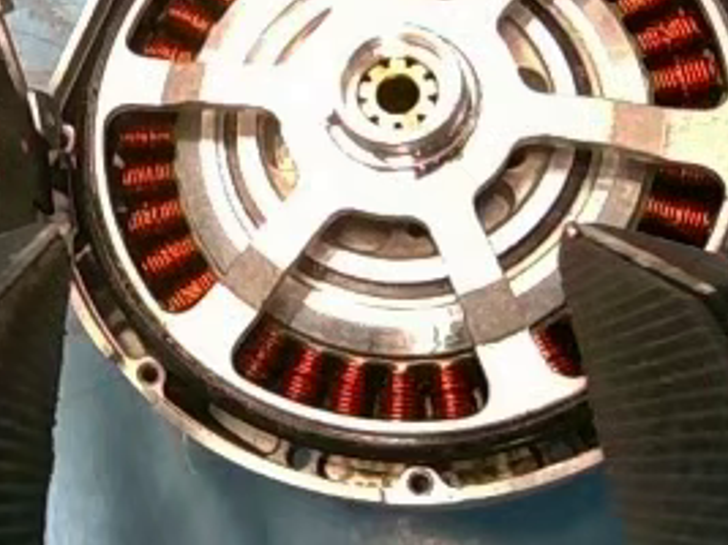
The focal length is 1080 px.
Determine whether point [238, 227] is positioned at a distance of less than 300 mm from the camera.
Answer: Yes
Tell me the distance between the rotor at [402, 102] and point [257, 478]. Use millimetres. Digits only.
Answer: 58
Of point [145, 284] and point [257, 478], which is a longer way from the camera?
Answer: point [257, 478]
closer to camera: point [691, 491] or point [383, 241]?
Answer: point [691, 491]
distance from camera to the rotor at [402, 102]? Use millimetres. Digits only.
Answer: 134
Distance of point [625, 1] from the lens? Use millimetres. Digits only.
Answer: 136
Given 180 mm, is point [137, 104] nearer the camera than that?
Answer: Yes
